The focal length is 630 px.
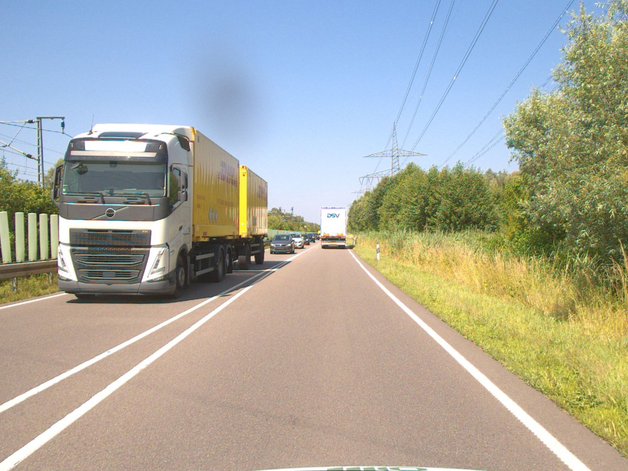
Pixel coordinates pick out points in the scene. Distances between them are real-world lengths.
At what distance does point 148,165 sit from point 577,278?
9.47 m

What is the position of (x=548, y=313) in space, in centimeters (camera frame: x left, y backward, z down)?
(-419, -1116, 134)

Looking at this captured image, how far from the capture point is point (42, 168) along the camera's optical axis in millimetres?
38495

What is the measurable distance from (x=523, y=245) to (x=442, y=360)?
48.7ft

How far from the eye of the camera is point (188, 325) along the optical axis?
10.7m

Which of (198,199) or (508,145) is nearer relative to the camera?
(198,199)

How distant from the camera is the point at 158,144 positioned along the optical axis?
15070 millimetres

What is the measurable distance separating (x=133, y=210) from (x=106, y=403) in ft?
30.3

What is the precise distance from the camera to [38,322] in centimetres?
1119

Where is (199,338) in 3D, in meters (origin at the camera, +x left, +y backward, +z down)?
(1.66, -9.32, 1.43)

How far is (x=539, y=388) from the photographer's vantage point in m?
6.23

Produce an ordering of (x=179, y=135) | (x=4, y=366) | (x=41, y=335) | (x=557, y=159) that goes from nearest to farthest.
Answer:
(x=4, y=366) → (x=41, y=335) → (x=179, y=135) → (x=557, y=159)

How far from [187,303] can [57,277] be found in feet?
23.3

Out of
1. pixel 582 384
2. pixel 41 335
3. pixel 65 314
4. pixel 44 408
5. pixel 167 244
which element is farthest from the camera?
pixel 167 244

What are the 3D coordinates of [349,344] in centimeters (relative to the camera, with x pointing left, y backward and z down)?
(-49, -874, 144)

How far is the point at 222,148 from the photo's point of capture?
64.9 ft

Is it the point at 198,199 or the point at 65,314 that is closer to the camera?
the point at 65,314

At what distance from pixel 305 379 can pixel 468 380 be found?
1.72 m

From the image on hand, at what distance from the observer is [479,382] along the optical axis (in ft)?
21.4

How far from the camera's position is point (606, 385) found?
19.6 feet

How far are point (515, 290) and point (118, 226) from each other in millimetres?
8975

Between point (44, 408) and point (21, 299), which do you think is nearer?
point (44, 408)

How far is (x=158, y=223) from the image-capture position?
575 inches
